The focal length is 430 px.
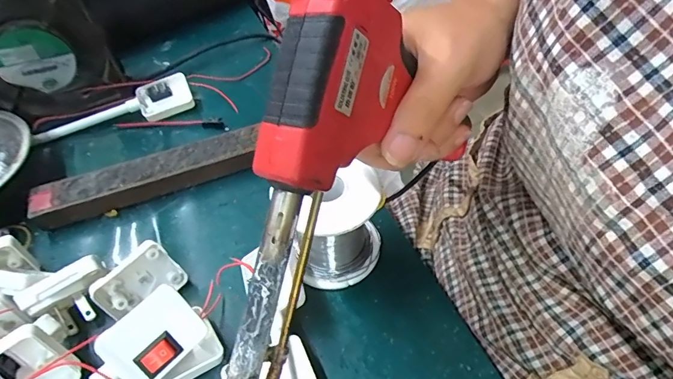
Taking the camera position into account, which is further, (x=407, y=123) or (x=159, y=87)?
(x=159, y=87)

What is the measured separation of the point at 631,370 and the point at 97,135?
436 mm

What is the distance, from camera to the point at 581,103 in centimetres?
16.7

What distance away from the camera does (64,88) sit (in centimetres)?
39.4

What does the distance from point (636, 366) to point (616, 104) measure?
0.148 m

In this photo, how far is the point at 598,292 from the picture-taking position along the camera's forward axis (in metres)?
0.189

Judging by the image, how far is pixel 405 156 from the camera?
0.649ft

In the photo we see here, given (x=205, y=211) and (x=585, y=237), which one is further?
(x=205, y=211)

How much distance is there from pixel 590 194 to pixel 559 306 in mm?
114

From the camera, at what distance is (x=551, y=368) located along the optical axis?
249 millimetres

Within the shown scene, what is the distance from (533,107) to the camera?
19.6 centimetres

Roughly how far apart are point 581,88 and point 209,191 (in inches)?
10.53

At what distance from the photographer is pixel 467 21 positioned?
0.686ft

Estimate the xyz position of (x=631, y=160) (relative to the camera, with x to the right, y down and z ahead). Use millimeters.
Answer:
(108, -10, 156)

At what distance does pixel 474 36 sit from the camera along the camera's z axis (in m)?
0.201

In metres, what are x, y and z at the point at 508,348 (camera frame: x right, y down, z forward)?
(0.108, 0.100, 0.269)

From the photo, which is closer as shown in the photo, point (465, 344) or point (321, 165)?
point (321, 165)

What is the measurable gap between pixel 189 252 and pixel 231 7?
36.8cm

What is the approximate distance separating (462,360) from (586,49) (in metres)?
0.177

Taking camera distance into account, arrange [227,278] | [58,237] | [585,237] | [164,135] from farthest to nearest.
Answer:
[164,135]
[58,237]
[227,278]
[585,237]

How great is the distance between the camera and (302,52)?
0.528ft

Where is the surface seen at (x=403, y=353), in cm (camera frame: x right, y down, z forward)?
(4.0, 9.7, 25.4)

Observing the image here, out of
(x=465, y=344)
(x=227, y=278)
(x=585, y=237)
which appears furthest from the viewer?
(x=227, y=278)
